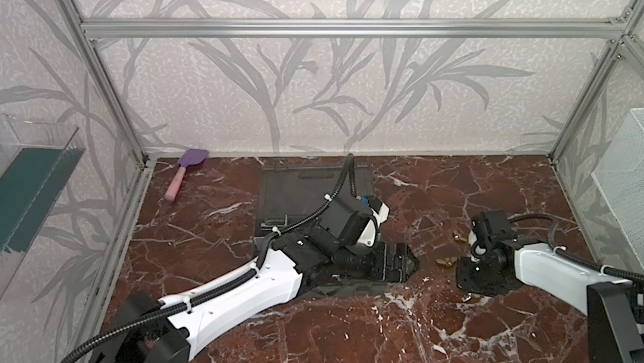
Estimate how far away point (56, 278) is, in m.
0.92
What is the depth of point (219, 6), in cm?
94.7
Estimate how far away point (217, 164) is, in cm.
122.9
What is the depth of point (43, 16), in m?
0.87
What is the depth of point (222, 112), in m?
1.18
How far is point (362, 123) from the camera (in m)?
1.21
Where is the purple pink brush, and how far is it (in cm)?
(192, 157), 124.9 cm
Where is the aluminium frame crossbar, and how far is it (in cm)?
(96, 29), 96.2 cm
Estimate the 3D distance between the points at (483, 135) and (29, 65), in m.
1.10
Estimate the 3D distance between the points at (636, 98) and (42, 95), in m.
1.27
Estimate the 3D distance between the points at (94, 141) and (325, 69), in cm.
59.1
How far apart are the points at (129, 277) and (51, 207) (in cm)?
33.3
